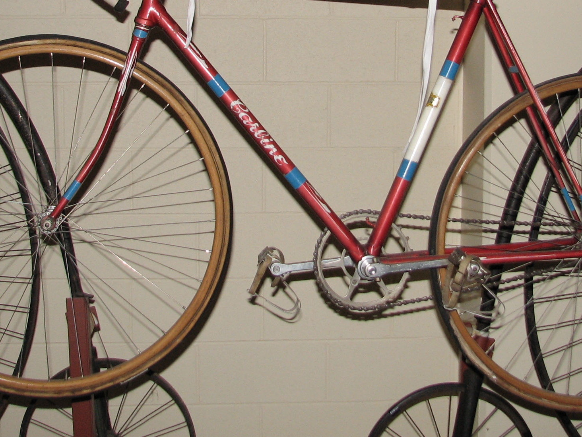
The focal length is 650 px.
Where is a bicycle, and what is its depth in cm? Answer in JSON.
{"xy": [195, 213], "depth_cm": 143.5}
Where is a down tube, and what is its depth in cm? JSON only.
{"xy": [257, 132], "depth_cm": 118.0}
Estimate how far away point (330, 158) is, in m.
1.452
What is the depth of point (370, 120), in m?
1.454
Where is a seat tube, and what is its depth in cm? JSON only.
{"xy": [425, 126], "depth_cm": 118.2}
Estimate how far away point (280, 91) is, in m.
1.438
